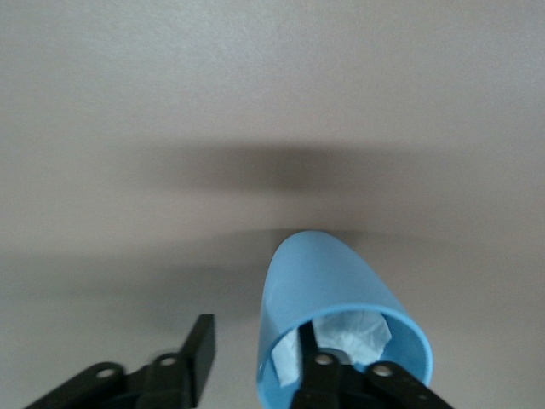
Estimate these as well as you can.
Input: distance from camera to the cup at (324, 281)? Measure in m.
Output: ~0.154m
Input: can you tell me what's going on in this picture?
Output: a black two-fingered gripper has one finger inside a light blue cup with some crumpled white material in it, over a plain pale surface.
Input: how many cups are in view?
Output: there's just one cup.
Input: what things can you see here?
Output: a blue cup, white tissue-like material, black gripper fingers
